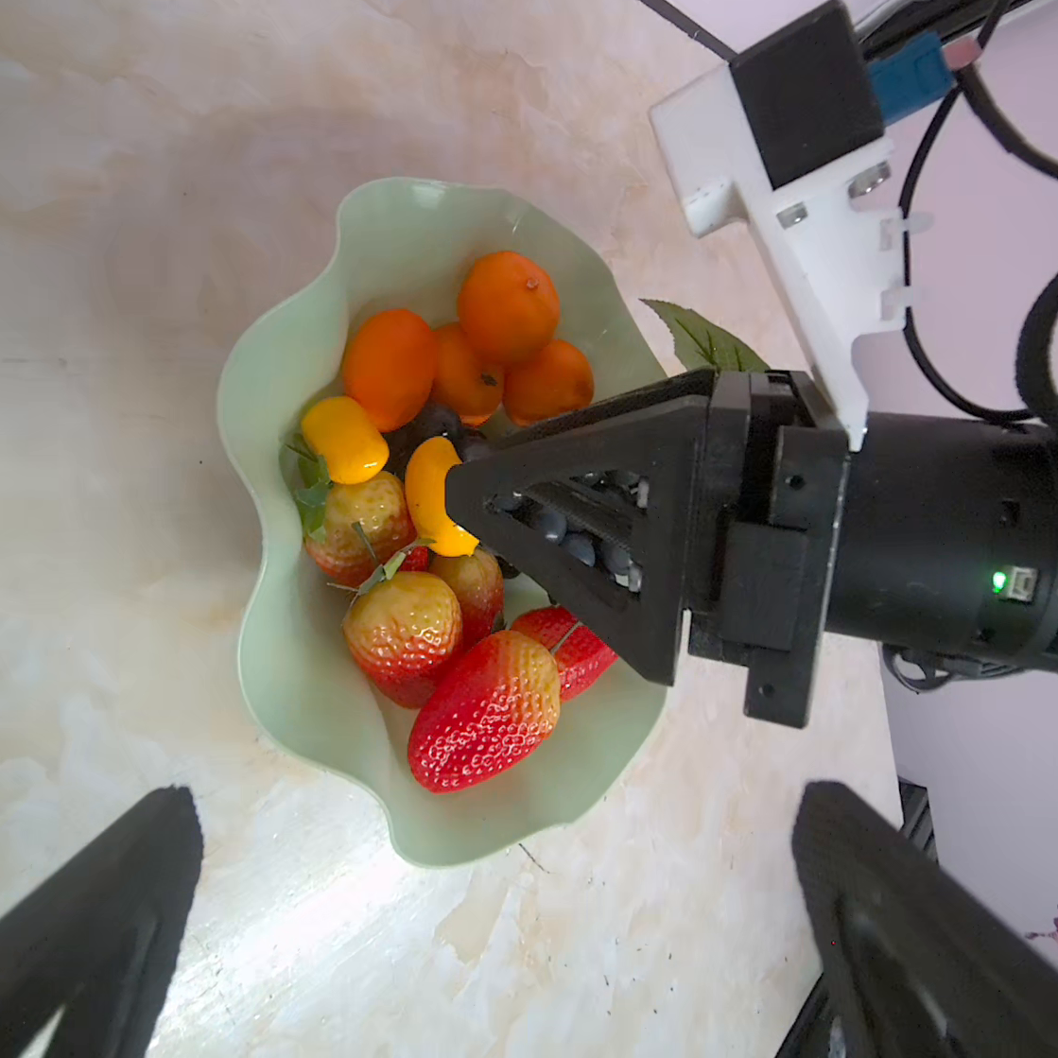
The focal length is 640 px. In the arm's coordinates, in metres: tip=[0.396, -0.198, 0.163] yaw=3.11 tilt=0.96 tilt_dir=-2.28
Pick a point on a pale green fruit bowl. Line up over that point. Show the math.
Pale green fruit bowl: at (291, 671)
Where the gripper would land: (170, 717)
Error right in the picture ≈ 0.018 m
Error up in the picture ≈ 0.016 m
Picture right, in the arm's axes = (cos(yaw), sin(yaw)) = (cos(3.11), sin(3.11)) = (-1.000, 0.032)
Picture up, in the arm's axes = (-sin(yaw), cos(yaw)) = (-0.032, -1.000)
Move = error right × picture right + error up × picture up = 0.018 × (-1.000, 0.032) + 0.016 × (-0.032, -1.000) = (-0.019, -0.015) m
New position = tip + move = (0.396, -0.198) + (-0.019, -0.015) = (0.377, -0.213) m
Distance to move = √((-0.019)² + (-0.015)²) = 0.024 m
Lined up before moving (within 0.02 m)? 0.024 ≥ 0.02, so no
